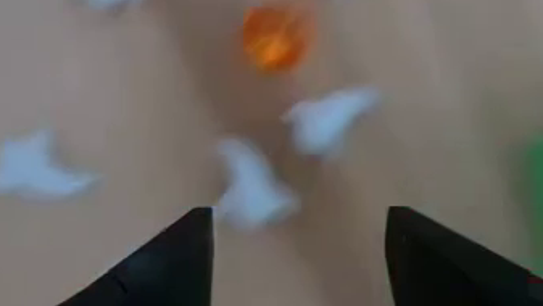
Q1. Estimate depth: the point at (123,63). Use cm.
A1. It's 17.7 centimeters away.

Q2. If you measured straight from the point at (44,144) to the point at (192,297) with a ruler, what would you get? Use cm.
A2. They're about 11.6 centimeters apart.

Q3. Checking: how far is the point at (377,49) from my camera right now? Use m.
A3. 0.187 meters from the camera.

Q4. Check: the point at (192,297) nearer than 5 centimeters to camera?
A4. No

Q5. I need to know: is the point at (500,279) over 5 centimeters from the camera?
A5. Yes

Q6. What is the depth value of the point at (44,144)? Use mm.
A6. 176 millimeters or so.

